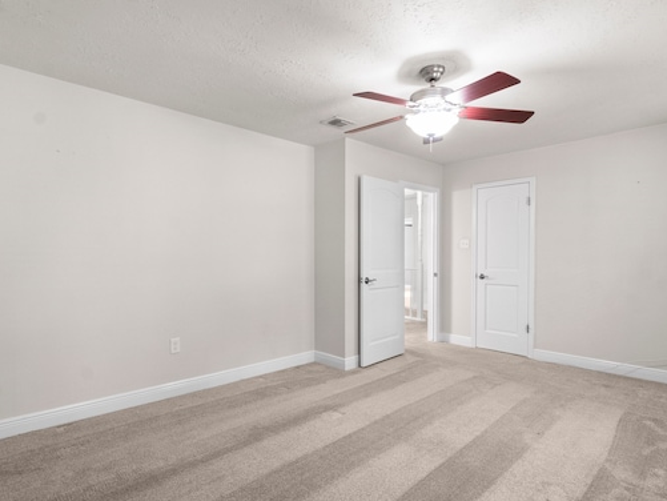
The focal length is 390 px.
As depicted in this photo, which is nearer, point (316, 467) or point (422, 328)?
point (316, 467)

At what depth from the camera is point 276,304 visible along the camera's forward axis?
13.7ft

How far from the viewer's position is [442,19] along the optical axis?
6.73ft

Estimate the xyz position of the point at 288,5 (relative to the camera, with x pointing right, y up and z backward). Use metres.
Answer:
(-0.23, 1.21, -1.94)

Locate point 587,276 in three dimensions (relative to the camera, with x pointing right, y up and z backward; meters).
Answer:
(2.74, -0.28, -4.35)

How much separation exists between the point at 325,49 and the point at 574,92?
1993 millimetres

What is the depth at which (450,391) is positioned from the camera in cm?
358

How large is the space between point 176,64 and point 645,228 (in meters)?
4.47

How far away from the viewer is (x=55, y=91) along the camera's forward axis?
2728 mm

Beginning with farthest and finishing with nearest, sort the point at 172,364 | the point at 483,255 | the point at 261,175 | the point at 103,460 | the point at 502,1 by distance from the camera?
the point at 483,255 > the point at 261,175 > the point at 172,364 > the point at 103,460 > the point at 502,1

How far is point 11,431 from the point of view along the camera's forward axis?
253cm

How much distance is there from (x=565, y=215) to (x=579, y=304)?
996 millimetres

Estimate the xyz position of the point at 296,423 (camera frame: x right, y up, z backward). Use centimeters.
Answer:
(-28, -126, -285)

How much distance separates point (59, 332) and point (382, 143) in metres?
3.50

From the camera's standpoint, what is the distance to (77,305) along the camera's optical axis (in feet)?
9.29

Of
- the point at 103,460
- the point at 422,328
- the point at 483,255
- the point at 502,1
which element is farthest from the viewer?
the point at 422,328

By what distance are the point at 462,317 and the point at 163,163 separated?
415 centimetres

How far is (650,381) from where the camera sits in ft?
12.9

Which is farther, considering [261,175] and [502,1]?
[261,175]

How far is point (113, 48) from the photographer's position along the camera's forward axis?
232cm

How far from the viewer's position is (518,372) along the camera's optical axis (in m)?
4.17

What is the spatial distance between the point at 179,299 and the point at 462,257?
145 inches

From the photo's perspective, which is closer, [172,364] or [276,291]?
[172,364]
